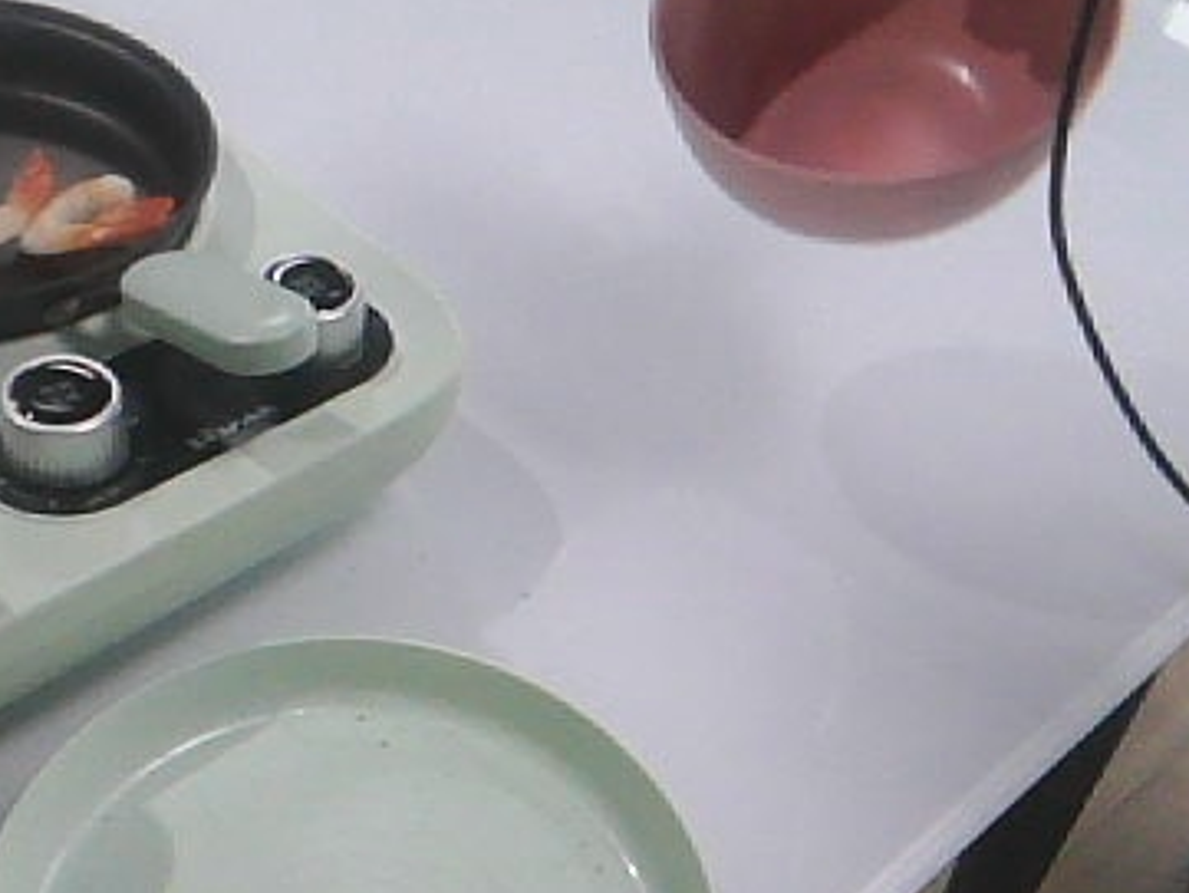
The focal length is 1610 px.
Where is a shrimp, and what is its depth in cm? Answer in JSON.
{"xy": [100, 209], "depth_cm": 49.8}
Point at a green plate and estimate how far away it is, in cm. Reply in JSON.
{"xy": [406, 785], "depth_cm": 44.7}
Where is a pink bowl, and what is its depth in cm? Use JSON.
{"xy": [867, 100], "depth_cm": 51.4}
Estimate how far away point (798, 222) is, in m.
0.48
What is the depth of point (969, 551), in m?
0.54
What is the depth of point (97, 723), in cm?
42.5
